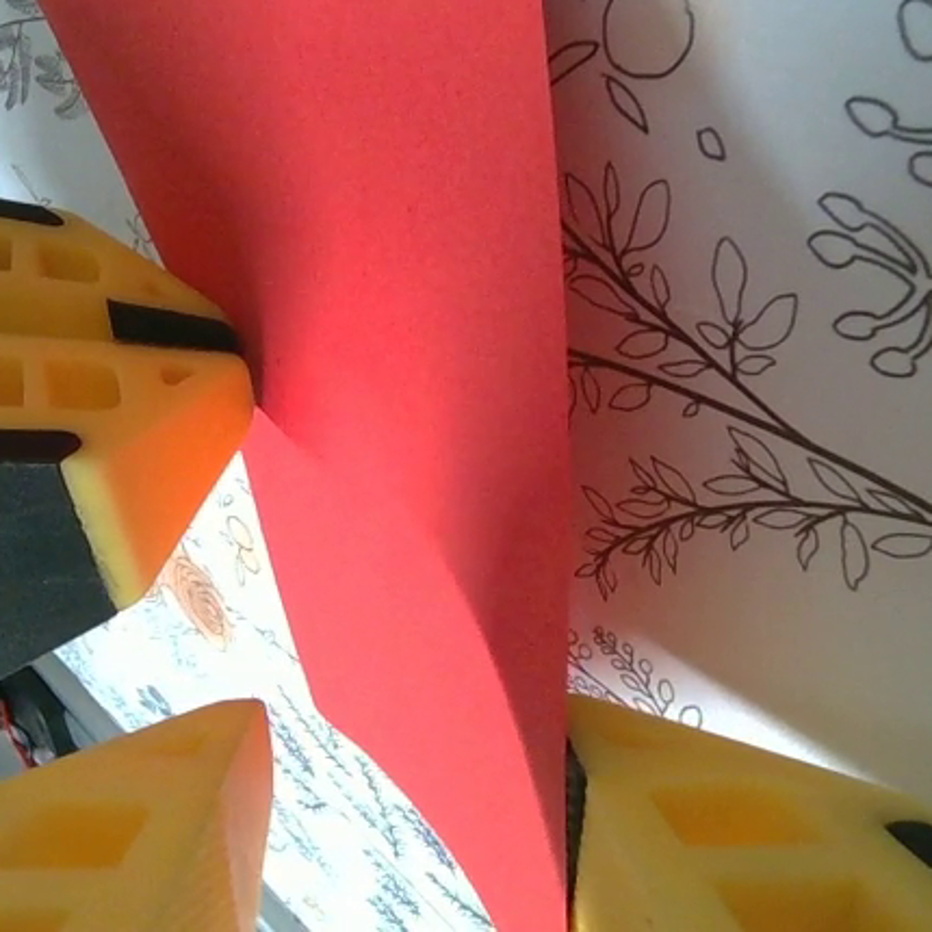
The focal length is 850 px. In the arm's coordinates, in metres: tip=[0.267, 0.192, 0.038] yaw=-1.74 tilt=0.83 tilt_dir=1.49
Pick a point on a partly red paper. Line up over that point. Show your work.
Partly red paper: at (311, 66)
Going straight down, the gripper lands at: (518, 644)
Gap right in the image ≈ -0.040 m
Gap up in the image ≈ 0.064 m
Image right, in the arm's axes = (cos(yaw), sin(yaw)) = (cos(-1.74), sin(-1.74)) = (-0.168, -0.986)
Image up, in the arm's axes = (-sin(yaw), cos(yaw)) = (0.986, -0.168)
Move = gap right × image right + gap up × image up = -0.040 × (-0.168, -0.986) + 0.064 × (0.986, -0.168) = (0.070, 0.029) m
Goal = tip + move = (0.267, 0.192) + (0.070, 0.029) = (0.337, 0.221) m
Distance to move = √(0.070² + 0.029²) = 0.076 m
Lined up to begin with (within 0.02 m)? 0.076 ≥ 0.02, so no
